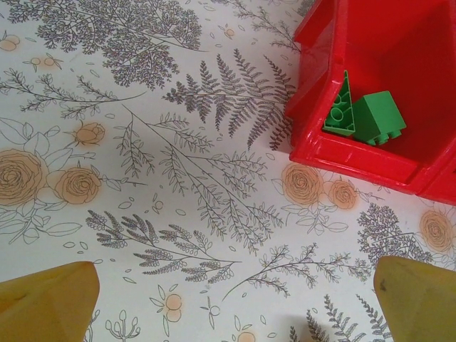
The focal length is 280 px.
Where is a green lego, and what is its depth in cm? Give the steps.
Pixel: (379, 121)
Edges: (363, 96), (385, 142)
Apparent span = sqrt((385 - 363)^2 + (142 - 96)^2) = 51 px
Real span ≈ 4.5 cm
Depth = focal length * real span / apparent span = 280 * 4.5 / 51 = 24.7 cm
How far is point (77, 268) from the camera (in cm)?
8.5
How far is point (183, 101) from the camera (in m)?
0.234
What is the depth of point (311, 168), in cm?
24.9
